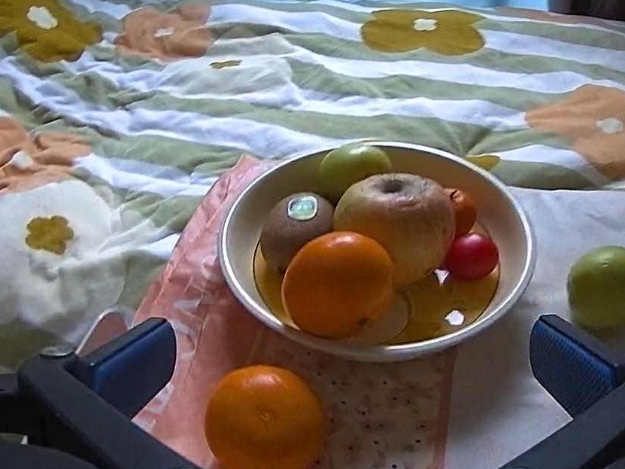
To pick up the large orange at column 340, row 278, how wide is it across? Measured across, the large orange at column 340, row 278 comes to 2.2 in.
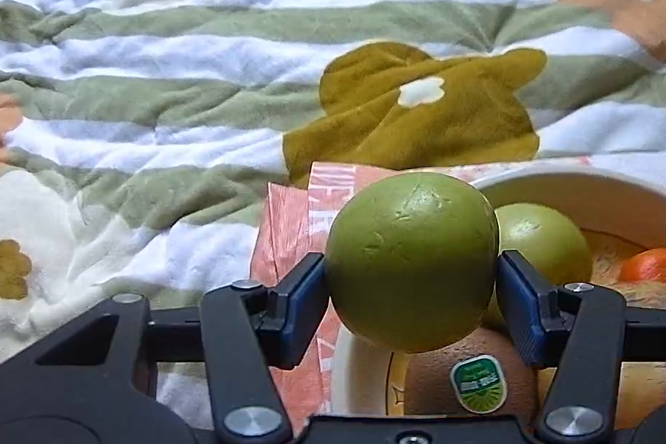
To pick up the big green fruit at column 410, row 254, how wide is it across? Measured across, the big green fruit at column 410, row 254 comes to 1.7 in.
